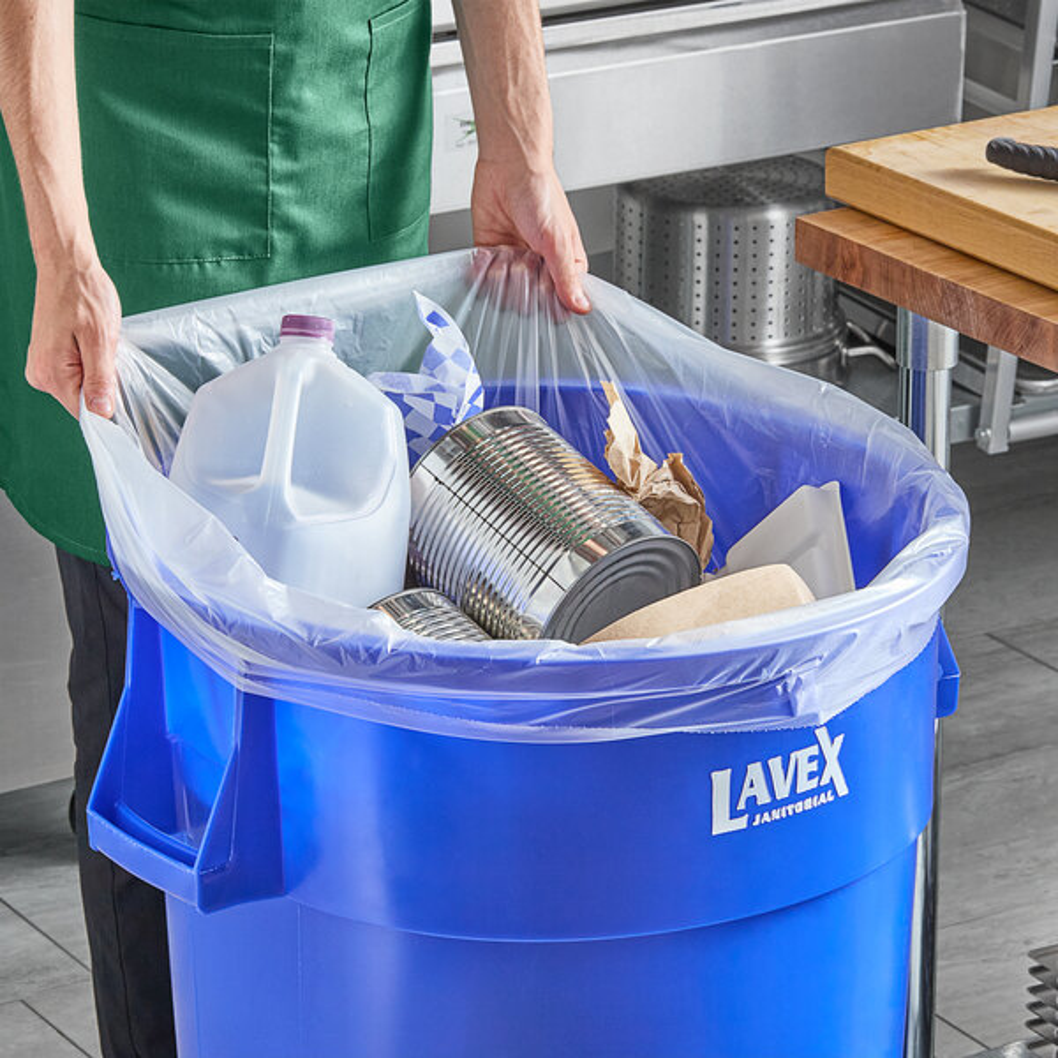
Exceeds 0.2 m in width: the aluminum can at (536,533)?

Nope

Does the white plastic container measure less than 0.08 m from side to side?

Nope

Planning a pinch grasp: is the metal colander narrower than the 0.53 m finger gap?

Yep

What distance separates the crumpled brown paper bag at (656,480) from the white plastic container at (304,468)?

0.28 m

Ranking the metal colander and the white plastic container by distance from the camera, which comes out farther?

The metal colander

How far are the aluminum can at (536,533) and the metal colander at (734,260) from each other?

1.57 m

